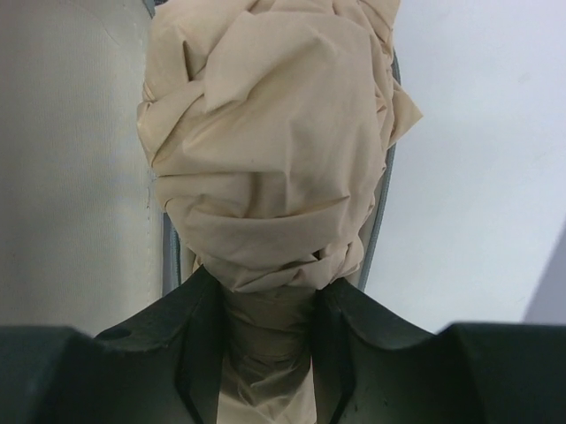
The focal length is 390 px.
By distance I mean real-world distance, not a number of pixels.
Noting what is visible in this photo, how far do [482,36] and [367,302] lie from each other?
139 millimetres

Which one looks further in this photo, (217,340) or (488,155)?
(488,155)

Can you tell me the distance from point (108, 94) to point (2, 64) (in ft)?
0.108

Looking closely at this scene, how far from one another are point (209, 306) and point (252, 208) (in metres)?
0.031

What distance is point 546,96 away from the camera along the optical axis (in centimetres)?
18.9

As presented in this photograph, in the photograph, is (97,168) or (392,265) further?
(392,265)

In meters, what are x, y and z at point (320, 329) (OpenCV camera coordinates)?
(0.010, 0.032, 0.104)

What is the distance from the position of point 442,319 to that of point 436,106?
0.134 meters

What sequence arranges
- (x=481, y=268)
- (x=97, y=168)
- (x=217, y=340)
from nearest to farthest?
(x=217, y=340) < (x=97, y=168) < (x=481, y=268)

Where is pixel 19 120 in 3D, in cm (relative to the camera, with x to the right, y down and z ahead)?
(-9.2, -3.2, 13.1)

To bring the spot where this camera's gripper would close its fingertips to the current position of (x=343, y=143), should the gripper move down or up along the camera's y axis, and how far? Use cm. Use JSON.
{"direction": "up", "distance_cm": 3.2}

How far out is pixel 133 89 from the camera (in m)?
0.137

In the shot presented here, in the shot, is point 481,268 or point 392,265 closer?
point 392,265

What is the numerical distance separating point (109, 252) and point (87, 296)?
0.024 meters

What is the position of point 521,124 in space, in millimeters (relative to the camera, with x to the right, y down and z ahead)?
(119, -43, 192)

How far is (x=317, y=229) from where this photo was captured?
84 millimetres

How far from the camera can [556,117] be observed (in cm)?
19.6

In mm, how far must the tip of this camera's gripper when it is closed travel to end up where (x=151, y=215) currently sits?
52

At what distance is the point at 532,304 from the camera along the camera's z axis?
0.258 metres

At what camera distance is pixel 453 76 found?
0.170 metres

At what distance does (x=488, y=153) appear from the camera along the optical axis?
0.636 ft

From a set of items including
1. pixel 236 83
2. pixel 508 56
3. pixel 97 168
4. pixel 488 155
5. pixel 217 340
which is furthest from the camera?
pixel 488 155

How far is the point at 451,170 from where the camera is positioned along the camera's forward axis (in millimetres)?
192

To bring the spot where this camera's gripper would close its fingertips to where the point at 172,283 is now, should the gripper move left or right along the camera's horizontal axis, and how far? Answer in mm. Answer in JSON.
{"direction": "left", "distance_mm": 44}

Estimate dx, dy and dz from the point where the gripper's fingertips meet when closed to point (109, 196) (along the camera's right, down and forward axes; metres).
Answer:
(-0.063, -0.024, 0.001)

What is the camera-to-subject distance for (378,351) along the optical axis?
5.2 centimetres

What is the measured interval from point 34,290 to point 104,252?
0.111 ft
